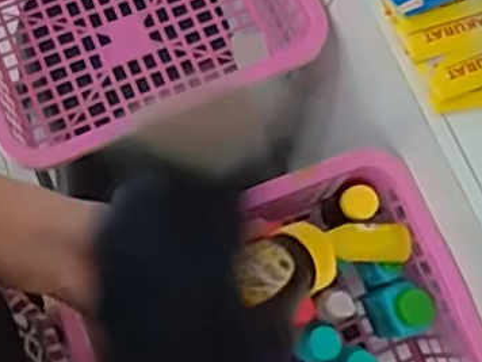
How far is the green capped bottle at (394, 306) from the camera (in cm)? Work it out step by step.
Endpoints: (363, 307), (436, 307)
Physical size ~ 8.4 cm
Size in pixels = 436 - 363 = 73 px
Focal length ~ 770 px
Distance from the camera = focal length * physical size / size in pixels = 770 * 8.4 / 73 = 88.6 cm
